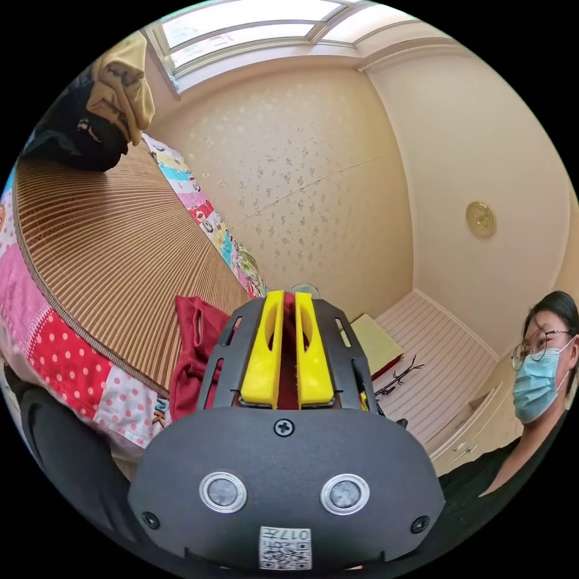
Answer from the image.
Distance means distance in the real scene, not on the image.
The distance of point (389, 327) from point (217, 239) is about 3.33 metres.
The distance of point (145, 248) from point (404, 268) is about 3.69 metres.
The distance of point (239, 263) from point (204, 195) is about 0.90 metres.
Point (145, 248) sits 0.39 metres from the camera.
